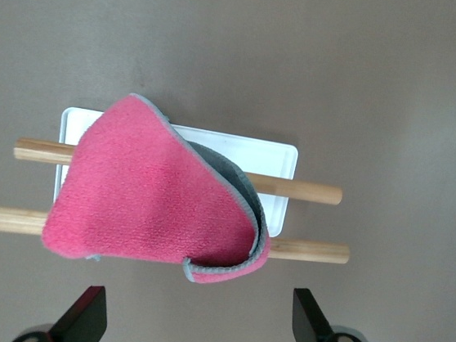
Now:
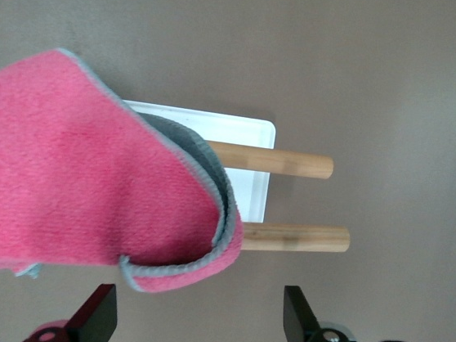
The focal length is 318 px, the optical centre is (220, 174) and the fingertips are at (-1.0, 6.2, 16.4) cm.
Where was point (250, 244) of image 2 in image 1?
[274, 254]
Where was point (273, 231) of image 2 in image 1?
[291, 245]
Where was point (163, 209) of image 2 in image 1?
[216, 227]
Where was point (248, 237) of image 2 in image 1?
[273, 249]
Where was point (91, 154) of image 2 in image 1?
[167, 184]
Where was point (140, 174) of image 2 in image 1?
[201, 202]
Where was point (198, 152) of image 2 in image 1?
[240, 183]
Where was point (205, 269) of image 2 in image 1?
[242, 271]
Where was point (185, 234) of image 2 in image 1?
[229, 245]
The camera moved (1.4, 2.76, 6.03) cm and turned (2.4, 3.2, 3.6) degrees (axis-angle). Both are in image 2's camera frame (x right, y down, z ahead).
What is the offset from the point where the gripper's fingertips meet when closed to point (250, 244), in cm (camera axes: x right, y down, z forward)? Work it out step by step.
In image 1: (274, 254)
Lens distortion: small
Without the rotation = (274, 254) rotated by (-2.4, -3.2, -3.6) degrees = (262, 265)
Parallax in y = 265 - 244 = 21 px
Pixels from centre = 265 - 174 = 91 px
Depth = (focal length * move down - pixels from centre * move ahead) / parallax = (318 * 2.76 - 91 * 6.03) / 21 = (877.68 - 548.73) / 21 = 328.95 / 21 = 15.7 cm
Right of the camera = (x - centre x) * depth / focal length = (250 - 220) * 15.7 / 318 = 1.5 cm
Down from the camera = (y - centre y) * depth / focal length = (244 - 174) * 15.7 / 318 = 3.5 cm
From the fingertips = (right, down, depth) - fingertips = (1.5, 3.5, 15.7) - (-1.0, 6.2, 16.4) = (2.5, -2.7, -0.7) cm
Would the fingertips close on that exact spot? no
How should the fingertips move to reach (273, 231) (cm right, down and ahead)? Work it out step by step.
In image 1: (291, 245)
Lens distortion: small
Without the rotation = (291, 245) rotated by (-2.4, -3.2, -3.6) degrees = (278, 254)
Parallax in y = 254 - 231 = 23 px
Pixels from centre = 254 - 174 = 80 px
Depth = (focal length * move down - pixels from centre * move ahead) / parallax = (318 * 2.76 - 80 * 6.03) / 23 = (877.68 - 482.4) / 23 = 395.28 / 23 = 17.2 cm
Right of the camera = (x - centre x) * depth / focal length = (273 - 220) * 17.2 / 318 = 2.9 cm
Down from the camera = (y - centre y) * depth / focal length = (231 - 174) * 17.2 / 318 = 3.1 cm
From the fingertips = (right, down, depth) - fingertips = (2.9, 3.1, 17.2) - (-1.0, 6.2, 16.4) = (3.9, -3.1, 0.8) cm
Would the fingertips close on that exact spot? no
